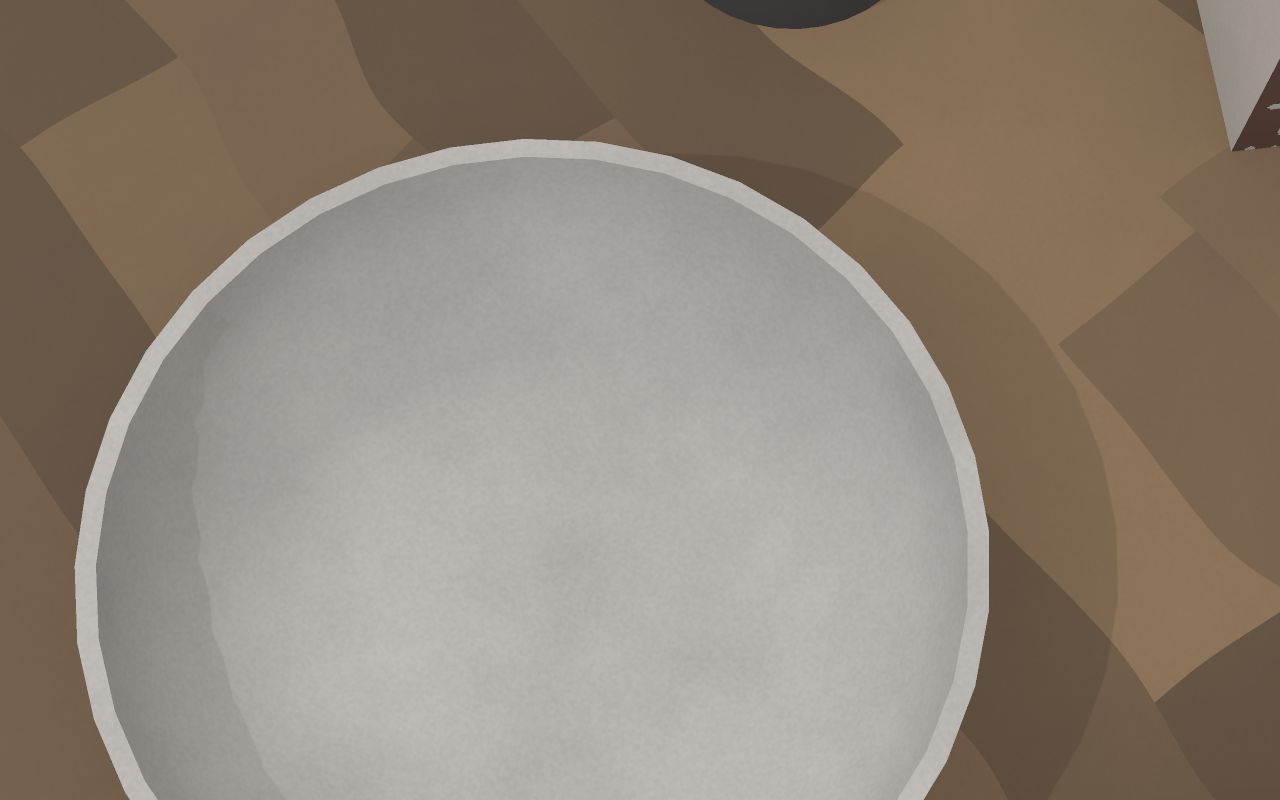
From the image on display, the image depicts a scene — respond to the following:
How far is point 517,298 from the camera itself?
0.344m

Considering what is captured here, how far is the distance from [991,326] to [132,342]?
0.139 metres

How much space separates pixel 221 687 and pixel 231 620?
11mm

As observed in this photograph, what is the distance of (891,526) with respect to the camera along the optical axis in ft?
1.067

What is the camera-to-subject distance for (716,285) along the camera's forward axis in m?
0.338

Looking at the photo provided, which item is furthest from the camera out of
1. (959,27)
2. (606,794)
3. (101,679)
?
(959,27)

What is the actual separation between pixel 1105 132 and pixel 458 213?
11.1cm

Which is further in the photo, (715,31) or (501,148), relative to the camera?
(715,31)

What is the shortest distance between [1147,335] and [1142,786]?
0.073m

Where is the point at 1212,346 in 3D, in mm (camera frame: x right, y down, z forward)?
(92, -9, 352)

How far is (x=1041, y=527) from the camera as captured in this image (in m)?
0.342

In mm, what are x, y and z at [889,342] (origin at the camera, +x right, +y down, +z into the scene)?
(36, -8, 320)

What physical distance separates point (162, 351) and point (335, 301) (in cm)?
3.0

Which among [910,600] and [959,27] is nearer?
[910,600]

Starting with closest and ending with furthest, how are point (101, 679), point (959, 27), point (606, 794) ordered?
point (101, 679) → point (606, 794) → point (959, 27)

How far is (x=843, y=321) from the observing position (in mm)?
327

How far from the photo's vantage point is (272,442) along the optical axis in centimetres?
33.7

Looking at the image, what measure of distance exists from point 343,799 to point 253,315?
0.241ft

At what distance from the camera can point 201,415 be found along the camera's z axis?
32.8 cm

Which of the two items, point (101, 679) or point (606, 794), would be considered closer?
point (101, 679)

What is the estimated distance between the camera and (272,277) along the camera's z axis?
32.9cm

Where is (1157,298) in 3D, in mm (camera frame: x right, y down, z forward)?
(84, -16, 355)

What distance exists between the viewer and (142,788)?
0.297 metres
